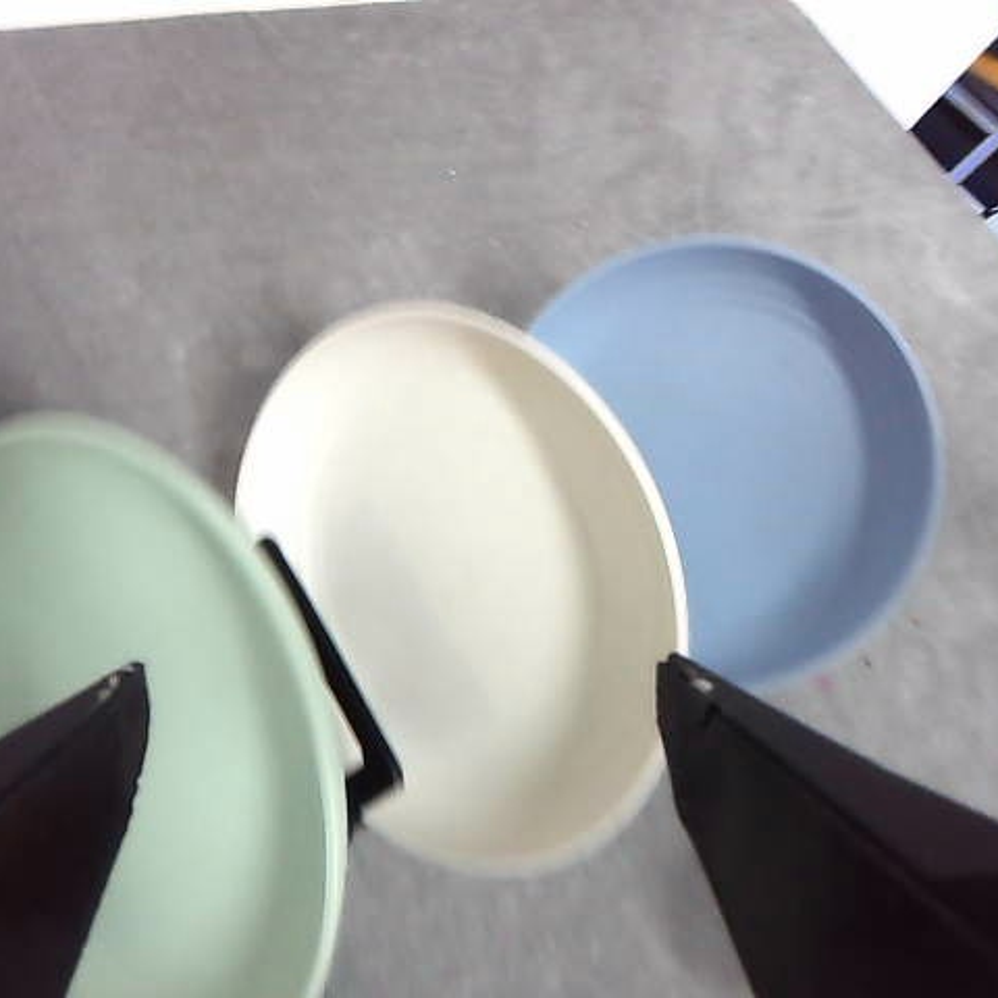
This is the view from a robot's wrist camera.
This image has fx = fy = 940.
- In a straight line, how far is the green plate at x=80, y=603 from the fingertips, in metres? Roughly is fine. Reply in plain English.
- 0.19 m away.
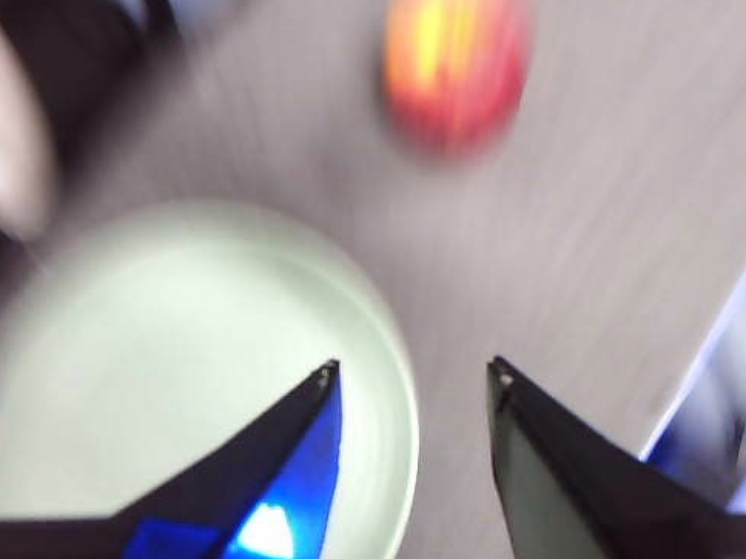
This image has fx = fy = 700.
- In a straight line, how far is the green plate at x=174, y=379 from the fingertips, in metres? Roughly is fine. Reply in plain English.
- 0.23 m away.
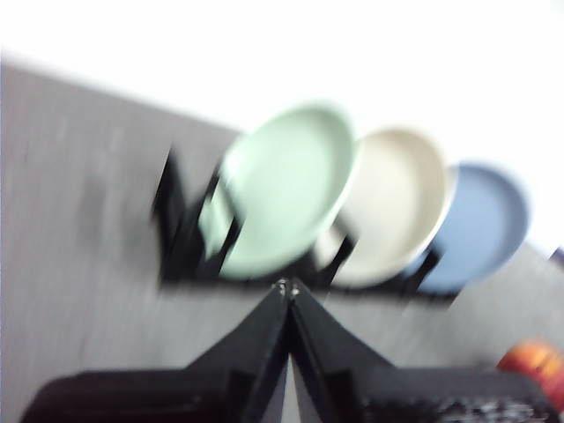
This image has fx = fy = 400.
- In a straight line, how far is the green plate at x=286, y=185 from the fingertips, in metres? Roughly is fine. Reply in plain English.
- 0.30 m away.
